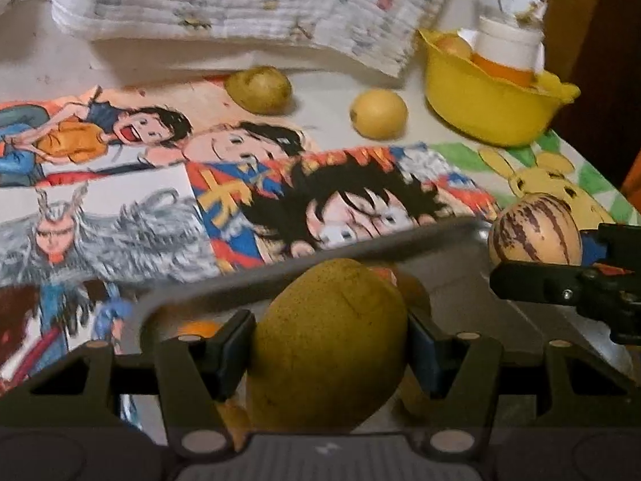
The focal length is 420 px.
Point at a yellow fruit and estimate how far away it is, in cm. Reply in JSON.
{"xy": [379, 112], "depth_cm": 42.7}
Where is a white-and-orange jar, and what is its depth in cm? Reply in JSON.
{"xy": [507, 45], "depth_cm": 43.7}
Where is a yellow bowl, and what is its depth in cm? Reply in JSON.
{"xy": [490, 105], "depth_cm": 44.9}
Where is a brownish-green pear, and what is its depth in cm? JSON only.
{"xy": [325, 345], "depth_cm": 12.4}
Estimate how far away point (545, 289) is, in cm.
17.2
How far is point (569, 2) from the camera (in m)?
0.488
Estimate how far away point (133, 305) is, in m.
0.214
